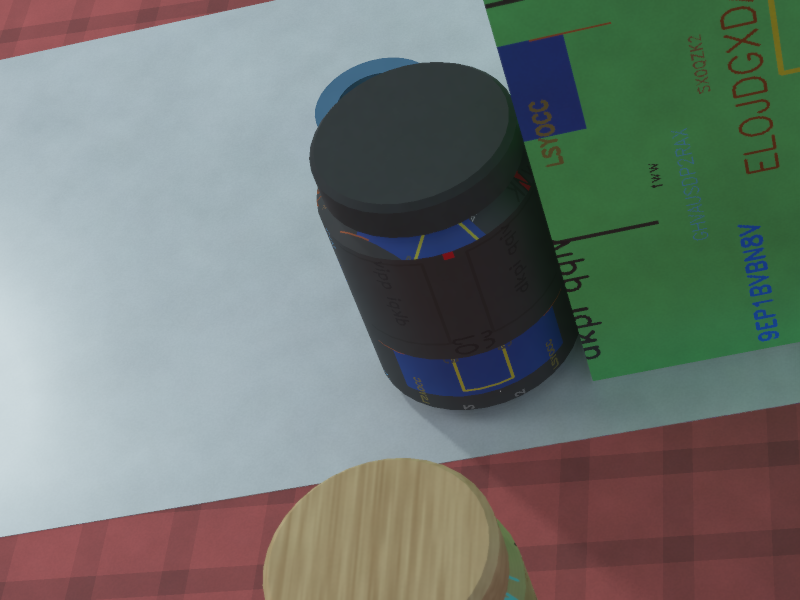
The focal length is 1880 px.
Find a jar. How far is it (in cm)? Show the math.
Location: (443, 235)
Edge pixels: (390, 70), (487, 406)
Size in the image = sqrt((487 - 390)**2 + (406 - 70)**2) = 350 px
Actual size ~ 11.7 cm
Depth = focal length * actual size / size in the image = 1880 * 11.7 / 350 = 62.8 cm
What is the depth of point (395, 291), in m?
0.596
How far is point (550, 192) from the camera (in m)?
0.571
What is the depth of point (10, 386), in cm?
70.8
